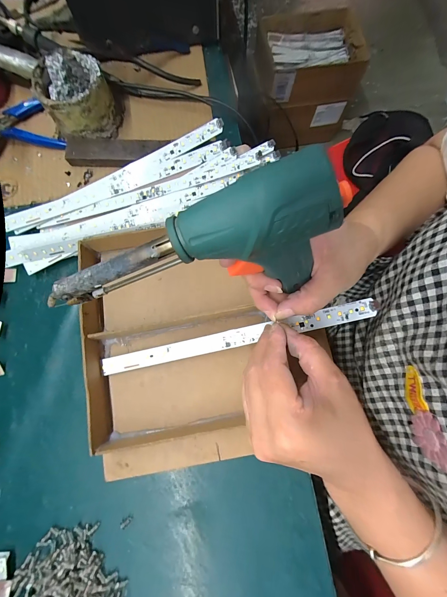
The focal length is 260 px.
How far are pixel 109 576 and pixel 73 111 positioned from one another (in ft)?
1.603

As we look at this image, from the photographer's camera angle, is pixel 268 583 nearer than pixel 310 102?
Yes

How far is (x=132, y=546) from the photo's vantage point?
24.8 centimetres

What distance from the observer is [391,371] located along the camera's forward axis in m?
0.232

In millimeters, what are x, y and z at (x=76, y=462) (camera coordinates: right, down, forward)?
(-156, 173, 267)

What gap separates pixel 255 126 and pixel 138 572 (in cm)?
124.2

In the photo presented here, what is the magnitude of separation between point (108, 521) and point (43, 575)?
67 mm

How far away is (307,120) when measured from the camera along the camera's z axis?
1066mm

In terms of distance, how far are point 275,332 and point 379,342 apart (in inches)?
4.45

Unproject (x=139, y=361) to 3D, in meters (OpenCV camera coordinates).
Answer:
(-0.091, 0.068, 0.274)

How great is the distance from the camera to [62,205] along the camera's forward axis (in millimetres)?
317

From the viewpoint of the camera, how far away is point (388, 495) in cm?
17.5

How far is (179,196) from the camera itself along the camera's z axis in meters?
0.306

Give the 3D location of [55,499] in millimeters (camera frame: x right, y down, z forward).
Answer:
(-173, 207, 259)

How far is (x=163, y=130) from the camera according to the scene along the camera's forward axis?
37.8cm

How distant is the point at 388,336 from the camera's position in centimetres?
23.3

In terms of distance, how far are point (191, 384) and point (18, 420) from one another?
189 mm

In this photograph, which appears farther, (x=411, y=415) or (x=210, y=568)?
(x=210, y=568)

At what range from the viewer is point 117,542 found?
248 millimetres

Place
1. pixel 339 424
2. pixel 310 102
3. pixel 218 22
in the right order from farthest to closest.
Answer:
pixel 310 102 > pixel 218 22 > pixel 339 424

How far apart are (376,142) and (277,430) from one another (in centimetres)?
73.4

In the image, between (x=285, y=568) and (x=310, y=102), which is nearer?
(x=285, y=568)

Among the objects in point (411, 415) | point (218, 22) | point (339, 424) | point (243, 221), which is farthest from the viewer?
point (218, 22)
